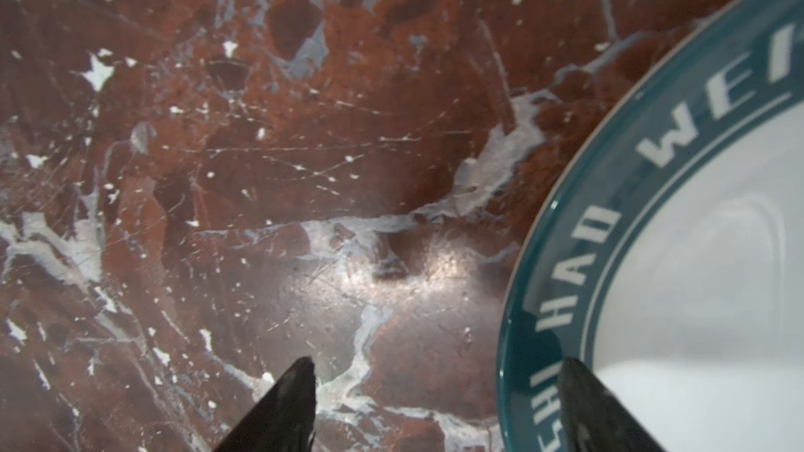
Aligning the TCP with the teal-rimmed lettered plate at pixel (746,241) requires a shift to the right.
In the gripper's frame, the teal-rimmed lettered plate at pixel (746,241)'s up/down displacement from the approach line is 0.04 m up.
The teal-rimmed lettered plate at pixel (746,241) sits 0.08 m from the camera.
